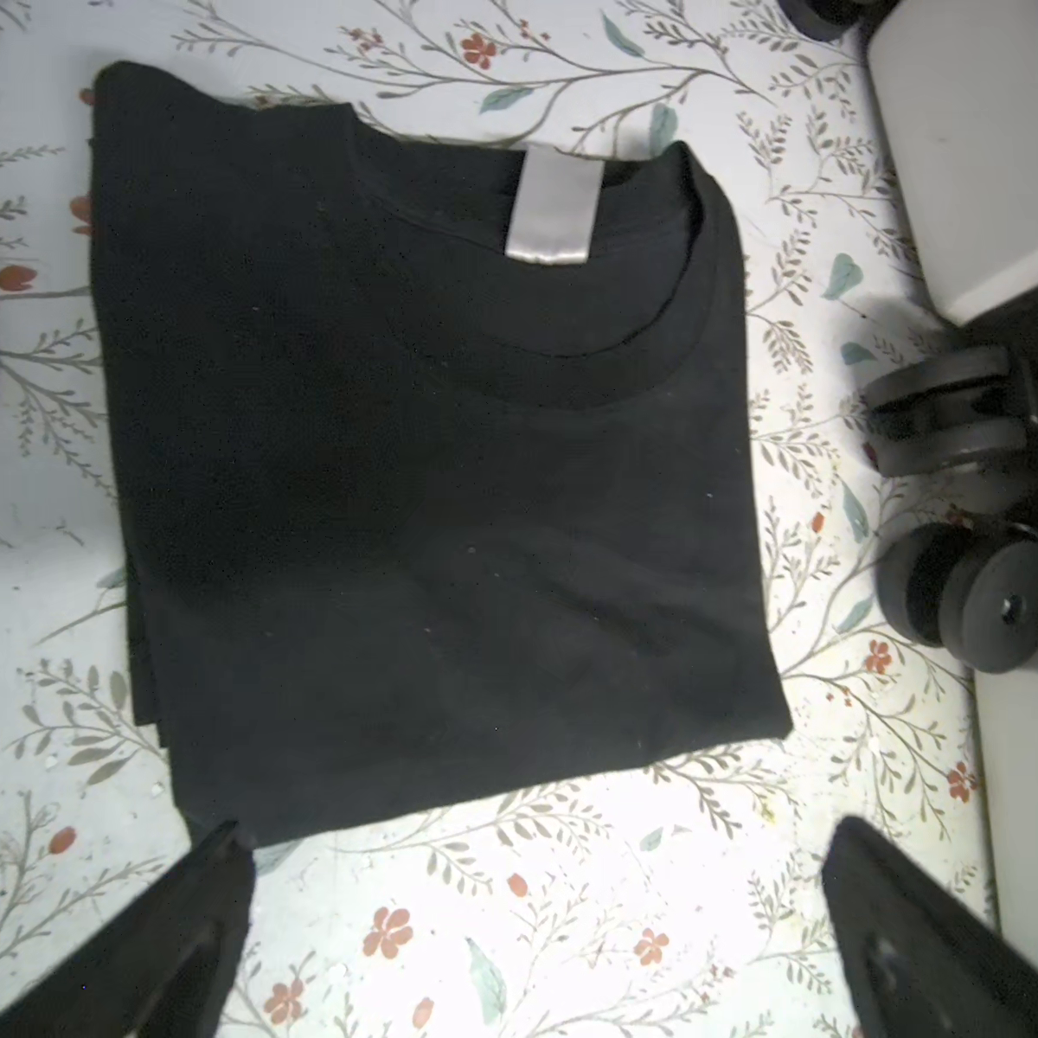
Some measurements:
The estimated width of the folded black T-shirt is 242 mm.
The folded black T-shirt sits 204 mm from the camera.
